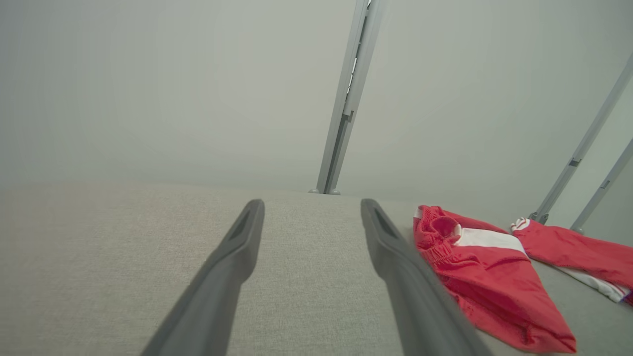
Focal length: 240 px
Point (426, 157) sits thirty-one inches from the camera.
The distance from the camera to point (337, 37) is twenty-two inches.
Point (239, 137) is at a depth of twenty-five inches.
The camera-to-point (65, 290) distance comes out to eight inches.
